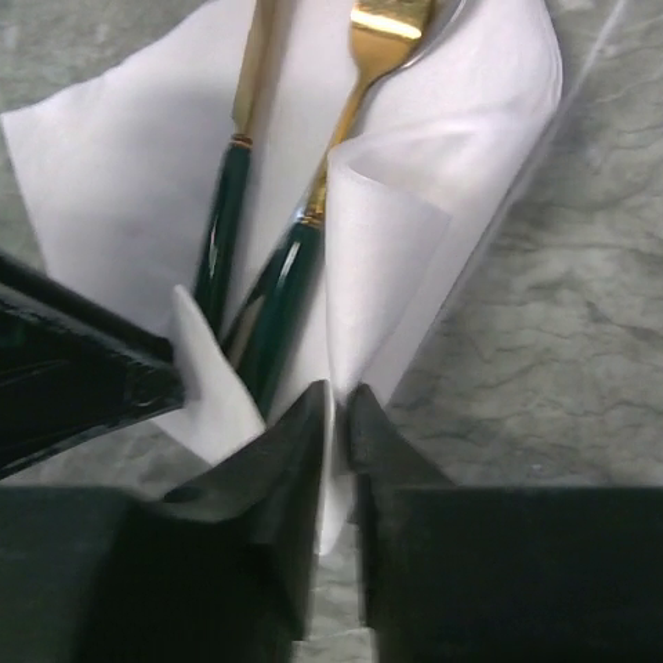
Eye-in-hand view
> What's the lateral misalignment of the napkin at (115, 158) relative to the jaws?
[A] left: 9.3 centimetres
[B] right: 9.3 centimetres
A
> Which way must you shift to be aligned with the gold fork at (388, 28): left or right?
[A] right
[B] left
A
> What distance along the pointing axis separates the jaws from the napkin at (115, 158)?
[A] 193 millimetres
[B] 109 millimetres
B
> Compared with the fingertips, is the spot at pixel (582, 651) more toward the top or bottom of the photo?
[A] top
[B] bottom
B
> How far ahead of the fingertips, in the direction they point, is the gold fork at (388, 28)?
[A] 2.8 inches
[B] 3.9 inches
B
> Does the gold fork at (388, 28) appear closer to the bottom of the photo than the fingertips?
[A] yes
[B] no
B
